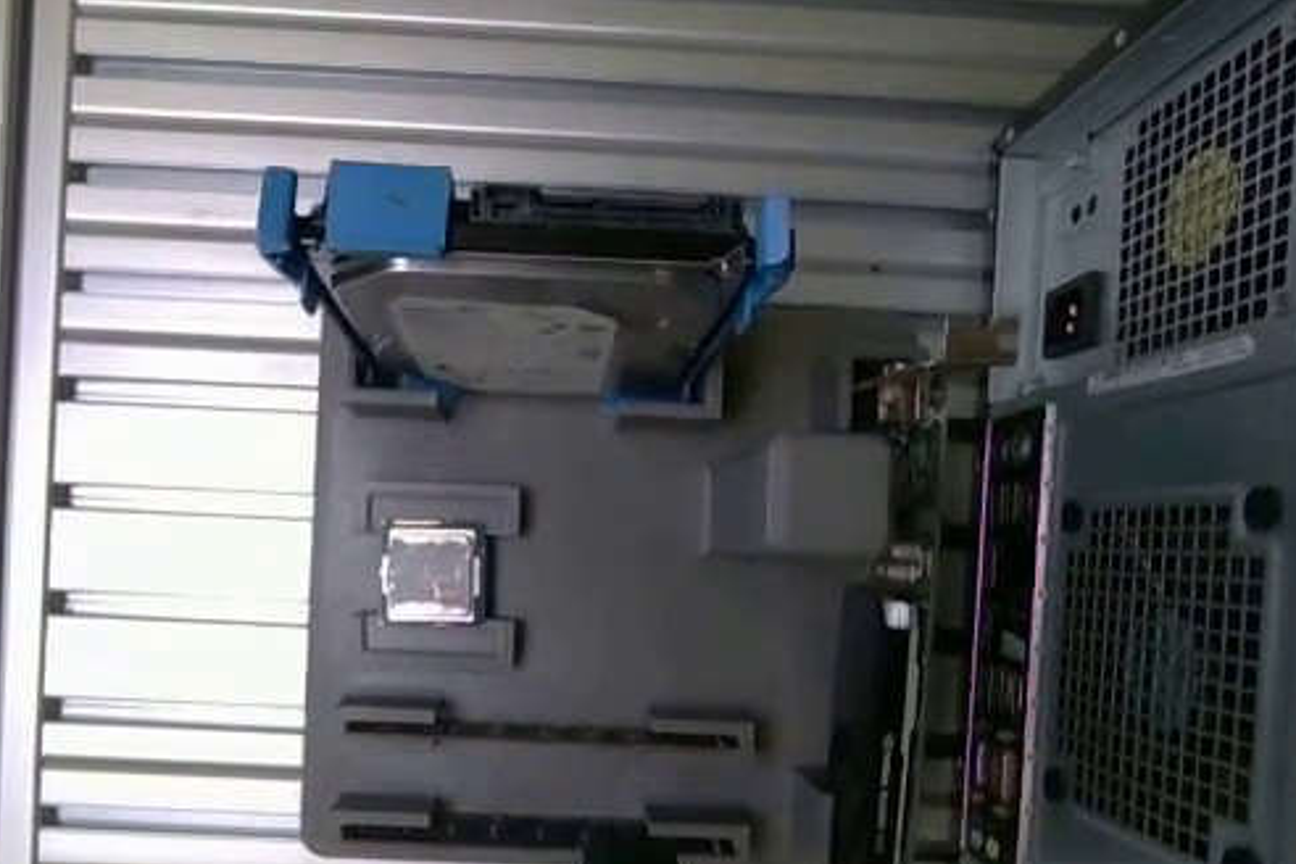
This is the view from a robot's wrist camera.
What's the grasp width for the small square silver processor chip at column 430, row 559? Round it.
Roughly 3 centimeters.
